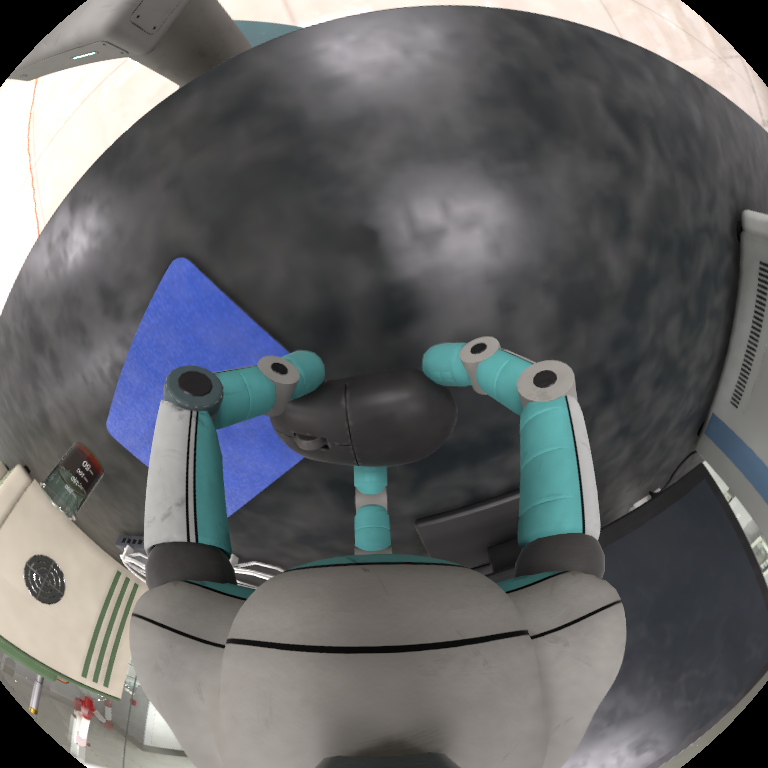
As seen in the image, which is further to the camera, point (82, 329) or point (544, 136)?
point (82, 329)

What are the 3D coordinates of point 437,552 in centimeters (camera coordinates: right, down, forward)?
(7.5, 23.7, 36.1)

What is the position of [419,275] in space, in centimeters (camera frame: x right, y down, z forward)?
(2.5, -7.6, 19.6)

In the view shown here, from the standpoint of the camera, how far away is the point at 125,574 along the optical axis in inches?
18.52

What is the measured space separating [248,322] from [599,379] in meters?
0.33

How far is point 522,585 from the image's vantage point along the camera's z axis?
4.4 cm

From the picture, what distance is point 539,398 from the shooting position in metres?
0.09

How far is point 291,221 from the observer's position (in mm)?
171

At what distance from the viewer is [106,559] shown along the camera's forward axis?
0.43m

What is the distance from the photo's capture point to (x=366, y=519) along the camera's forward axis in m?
0.16

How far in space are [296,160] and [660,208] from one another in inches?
13.06

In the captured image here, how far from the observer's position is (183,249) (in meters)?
0.17

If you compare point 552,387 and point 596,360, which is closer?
point 552,387

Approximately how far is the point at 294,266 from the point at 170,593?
0.644 feet

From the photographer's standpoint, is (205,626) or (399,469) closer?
(205,626)

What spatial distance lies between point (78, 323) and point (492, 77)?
434 mm

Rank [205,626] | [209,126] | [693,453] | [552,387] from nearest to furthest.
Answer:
1. [205,626]
2. [552,387]
3. [209,126]
4. [693,453]

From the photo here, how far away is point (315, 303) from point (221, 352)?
3.48 inches

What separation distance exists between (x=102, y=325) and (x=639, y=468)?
750 mm

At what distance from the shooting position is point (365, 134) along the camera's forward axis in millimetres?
143

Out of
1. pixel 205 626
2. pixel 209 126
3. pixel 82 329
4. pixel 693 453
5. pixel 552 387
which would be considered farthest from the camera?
pixel 693 453

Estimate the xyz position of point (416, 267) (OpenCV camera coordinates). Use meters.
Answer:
(0.023, -0.081, 0.193)

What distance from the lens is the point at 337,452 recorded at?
156 millimetres
